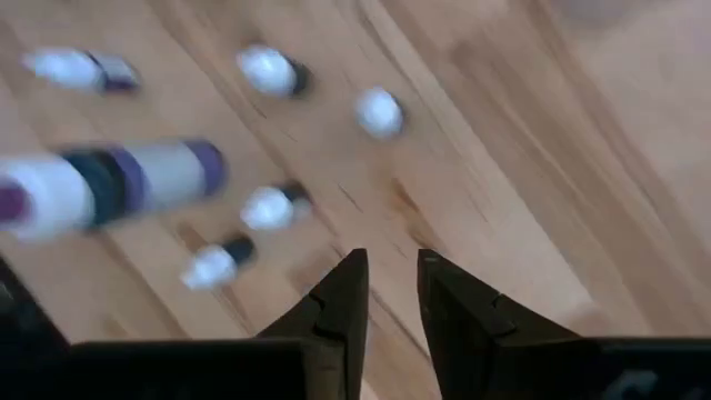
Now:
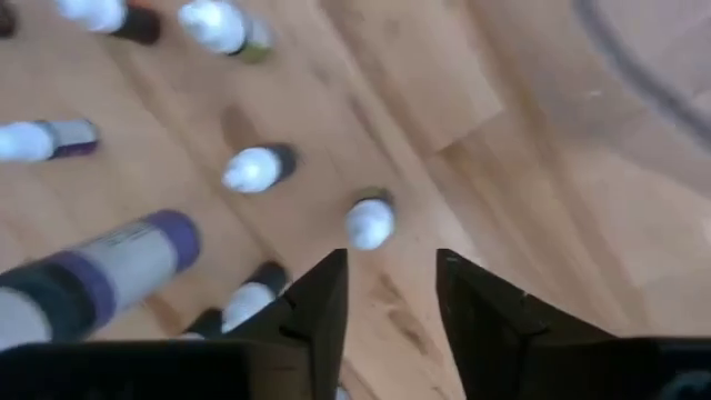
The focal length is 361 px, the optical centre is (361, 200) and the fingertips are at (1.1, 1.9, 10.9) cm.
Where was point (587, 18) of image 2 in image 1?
out of view
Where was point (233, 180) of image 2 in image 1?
[249, 78]
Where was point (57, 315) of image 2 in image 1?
[99, 188]
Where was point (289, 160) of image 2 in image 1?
[303, 76]
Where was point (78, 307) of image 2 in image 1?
[116, 185]
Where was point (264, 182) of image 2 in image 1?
[281, 85]
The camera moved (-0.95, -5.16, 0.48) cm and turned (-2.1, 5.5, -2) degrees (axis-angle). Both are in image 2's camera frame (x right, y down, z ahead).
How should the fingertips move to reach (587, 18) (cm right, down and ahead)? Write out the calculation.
In image 1: out of view, so can't triangulate
Depth ≈ 14.6 cm
Right of the camera ≈ 9.3 cm
Down from the camera ≈ -7.5 cm
Offset = (right, down, depth) − fingertips = (9.3, -7.5, 14.6) − (1.1, 1.9, 10.9) = (8.2, -9.4, 3.7) cm
Would closing now pinch that exact spot? no
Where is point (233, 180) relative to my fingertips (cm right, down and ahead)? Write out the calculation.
In image 1: (249, 78)
Lens distortion: small
Without the rotation = (249, 78) rotated by (2.1, -5.5, 2) degrees = (213, 54)
Disparity in y = 54 − 180 = -126 px
Pixels from centre = 54 − 200 = -146 px
Depth = (focal length × move down − pixels from centre × move ahead) ÷ disparity = (361 × (-5.16) − (-146) × 0.48) ÷ (-126) = (-1862.76 − (-70.08)) ÷ (-126) = -1792.68 ÷ (-126) = 14.2 cm
Right of the camera = (x − centre x) × depth ÷ focal length = (233 − 361) × 14.2 ÷ 361 = -5.0 cm
Down from the camera = (y − centre y) × depth ÷ focal length = (180 − 200) × 14.2 ÷ 361 = -0.8 cm
Offset = (right, down, depth) − fingertips = (-5.0, -0.8, 14.2) − (1.1, 1.9, 10.9) = (-6.1, -2.7, 3.3) cm
Would closing now pinch that exact spot? no
